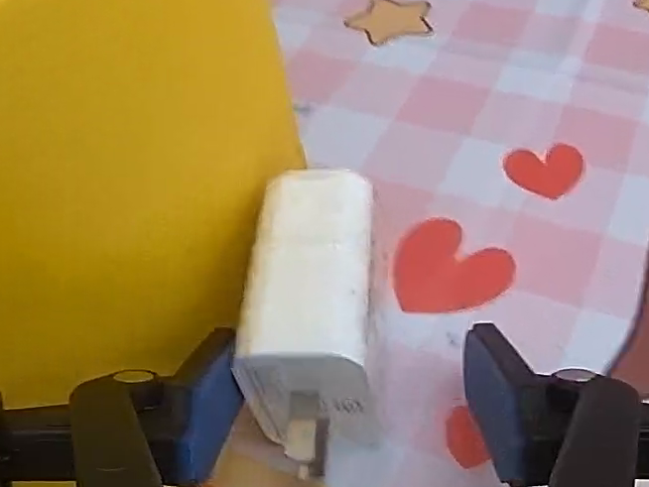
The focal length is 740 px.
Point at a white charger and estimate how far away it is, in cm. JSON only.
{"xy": [305, 345], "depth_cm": 13.3}
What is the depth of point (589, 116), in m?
0.24
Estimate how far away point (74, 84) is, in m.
0.12
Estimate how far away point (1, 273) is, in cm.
11.1
